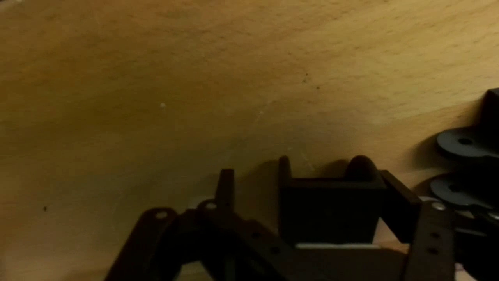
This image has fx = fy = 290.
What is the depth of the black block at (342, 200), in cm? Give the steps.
Physical size ≈ 5.0 cm
Edges: (277, 200), (383, 201)
Size in pixels = √((383 − 277)² + (201 − 200)²) = 106 px
Distance from the camera = focal length × physical size ÷ size in pixels = 290 × 5.0 ÷ 106 = 13.7 cm
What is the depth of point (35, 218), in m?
0.213
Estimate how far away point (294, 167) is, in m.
0.175
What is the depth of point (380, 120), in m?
0.154
